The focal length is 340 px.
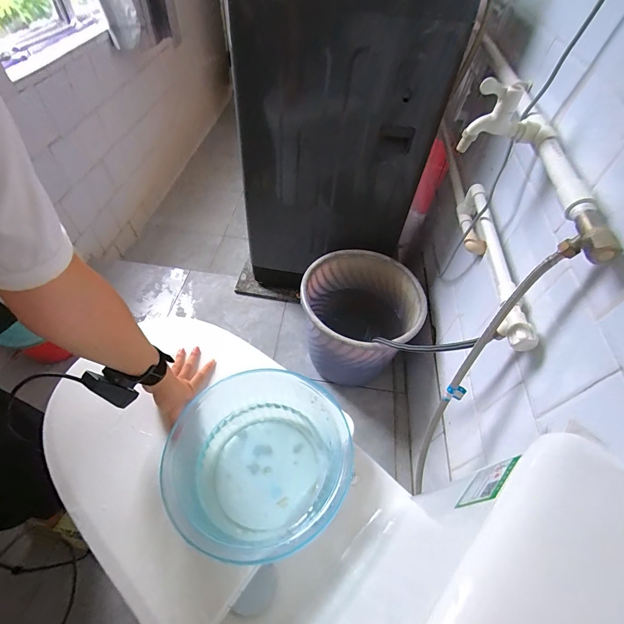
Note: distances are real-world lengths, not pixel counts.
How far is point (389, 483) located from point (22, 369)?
1.12m

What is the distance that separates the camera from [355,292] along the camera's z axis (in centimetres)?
113.8

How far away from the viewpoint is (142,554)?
1.406 ft

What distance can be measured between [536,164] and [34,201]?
2.121 feet

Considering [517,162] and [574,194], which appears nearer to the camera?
[574,194]

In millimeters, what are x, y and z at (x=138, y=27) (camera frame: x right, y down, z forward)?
(-673, -1105, 1314)

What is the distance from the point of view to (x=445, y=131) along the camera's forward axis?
3.344 ft

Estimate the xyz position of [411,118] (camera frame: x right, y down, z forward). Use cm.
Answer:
(23.5, -45.7, 80.1)

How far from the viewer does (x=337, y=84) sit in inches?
31.30

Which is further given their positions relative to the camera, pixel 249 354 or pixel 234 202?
pixel 234 202

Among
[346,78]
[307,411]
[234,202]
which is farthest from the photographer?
[234,202]

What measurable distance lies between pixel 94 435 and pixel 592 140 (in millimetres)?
829

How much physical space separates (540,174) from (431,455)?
0.64m

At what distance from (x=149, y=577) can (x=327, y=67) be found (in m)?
0.99

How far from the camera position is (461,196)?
0.78 metres

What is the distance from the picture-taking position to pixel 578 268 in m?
0.44

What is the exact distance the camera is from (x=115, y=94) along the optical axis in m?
1.34

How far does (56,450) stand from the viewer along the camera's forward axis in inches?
20.12

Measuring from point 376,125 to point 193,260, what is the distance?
1.20 metres

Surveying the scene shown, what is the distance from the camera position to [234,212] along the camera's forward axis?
191.3 centimetres

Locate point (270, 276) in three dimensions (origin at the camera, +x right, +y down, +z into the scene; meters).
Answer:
(-0.152, -0.132, 1.249)

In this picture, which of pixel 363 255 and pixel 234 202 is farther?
pixel 234 202

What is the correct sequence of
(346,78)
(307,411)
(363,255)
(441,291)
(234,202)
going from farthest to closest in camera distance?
(234,202) > (363,255) > (441,291) > (346,78) > (307,411)
